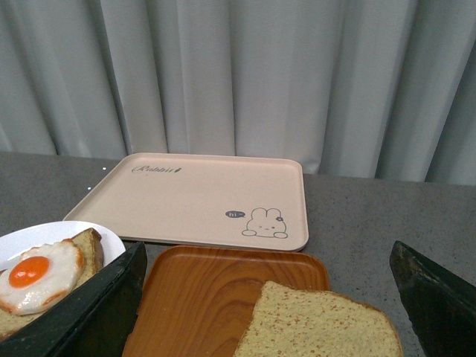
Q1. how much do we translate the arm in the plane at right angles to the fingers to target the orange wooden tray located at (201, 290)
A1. It needs 5.4 centimetres left and 22.3 centimetres down.

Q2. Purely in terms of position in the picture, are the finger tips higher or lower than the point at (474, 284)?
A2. The finger tips are higher in the picture.

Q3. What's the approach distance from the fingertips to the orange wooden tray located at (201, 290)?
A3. I'd say 16.7 centimetres.

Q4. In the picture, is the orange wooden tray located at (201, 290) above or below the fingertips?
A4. The orange wooden tray located at (201, 290) appears below the fingertips in the picture.

